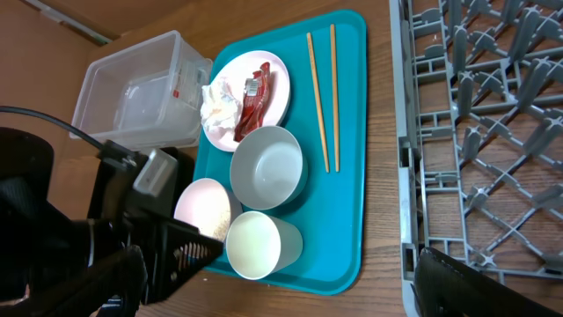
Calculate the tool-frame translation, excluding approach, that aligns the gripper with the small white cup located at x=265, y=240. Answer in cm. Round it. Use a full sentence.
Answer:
The alignment correction needed for the small white cup located at x=265, y=240 in the end effector's frame is 2 centimeters to the left and 15 centimeters down.
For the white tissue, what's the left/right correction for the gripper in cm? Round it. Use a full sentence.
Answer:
The arm's lateral step to align the jaws with the white tissue is 10 centimeters to the left.
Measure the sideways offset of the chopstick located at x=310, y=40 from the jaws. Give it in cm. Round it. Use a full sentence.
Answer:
The sideways correction needed to align the end effector with the chopstick located at x=310, y=40 is 5 centimeters to the right.
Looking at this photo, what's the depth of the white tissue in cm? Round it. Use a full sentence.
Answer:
The camera is separated from the white tissue by 51 centimeters.
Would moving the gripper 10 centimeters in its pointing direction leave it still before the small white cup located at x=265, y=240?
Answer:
Yes.
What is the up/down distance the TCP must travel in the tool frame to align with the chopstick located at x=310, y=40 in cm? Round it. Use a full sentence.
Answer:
The gripper's vertical error to the chopstick located at x=310, y=40, expressed in its own frame, is 5 centimeters up.
